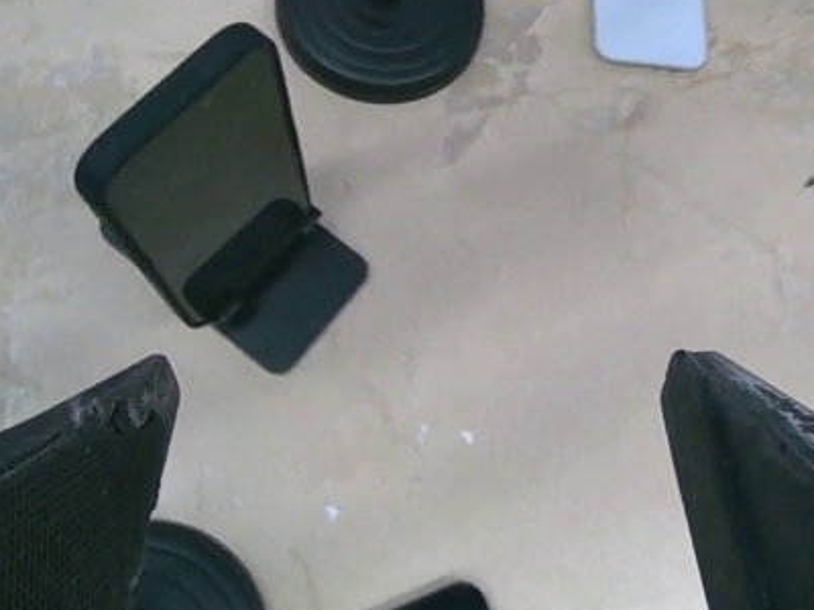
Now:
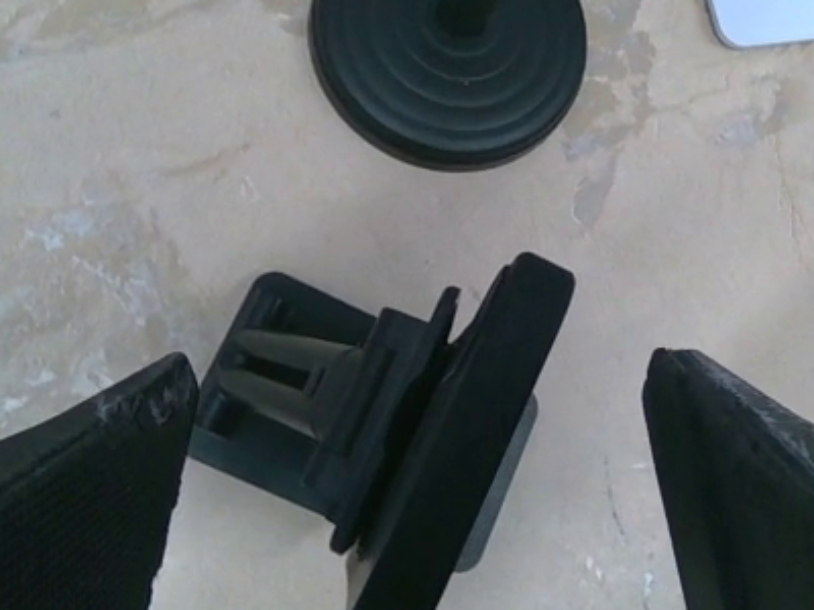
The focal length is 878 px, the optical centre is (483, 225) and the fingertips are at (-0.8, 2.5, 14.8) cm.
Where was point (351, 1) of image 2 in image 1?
out of view
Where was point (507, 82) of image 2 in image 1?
[408, 40]
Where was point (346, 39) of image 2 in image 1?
out of view
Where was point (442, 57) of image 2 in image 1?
[362, 15]
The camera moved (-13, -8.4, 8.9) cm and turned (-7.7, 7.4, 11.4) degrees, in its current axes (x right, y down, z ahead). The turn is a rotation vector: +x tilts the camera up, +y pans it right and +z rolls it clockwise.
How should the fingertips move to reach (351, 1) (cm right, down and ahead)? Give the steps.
Same point in image 1: out of view, so can't triangulate
Estimated depth ≈ 33.2 cm
Right of the camera = (x - centre x) * depth / focal length = (351 - 483) * 33.2 / 878 = -5.0 cm
Down from the camera = (y - centre y) * depth / focal length = (1 - 225) * 33.2 / 878 = -8.5 cm
From the fingertips = (right, down, depth) - fingertips = (-5.0, -8.5, 33.2) - (-0.8, 2.5, 14.8) = (-4.2, -11.0, 18.4) cm
If I closed now, would that point be between the fingertips? no
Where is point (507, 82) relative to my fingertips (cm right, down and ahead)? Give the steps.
Same point in image 1: (408, 40)
Lens distortion: small
Corrected for the turn = (408, 40) rotated by (7.7, -7.4, -11.4) degrees = (238, -61)
Parallax in x = 238 - 507 = -269 px
Pixels from centre = 238 - 483 = -245 px
Depth = (focal length * move right - pixels from centre * move ahead) / parallax = (878 * (-13) - (-245) * 8.9) / (-269) = (-11414 - (-2180.5)) / (-269) = -9233.5 / (-269) = 34.3 cm
Right of the camera = (x - centre x) * depth / focal length = (507 - 483) * 34.3 / 878 = 0.9 cm
Down from the camera = (y - centre y) * depth / focal length = (82 - 225) * 34.3 / 878 = -5.6 cm
From the fingertips = (right, down, depth) - fingertips = (0.9, -5.6, 34.3) - (-0.8, 2.5, 14.8) = (1.7, -8.1, 19.5) cm
If I closed now, would that point be between the fingertips? no
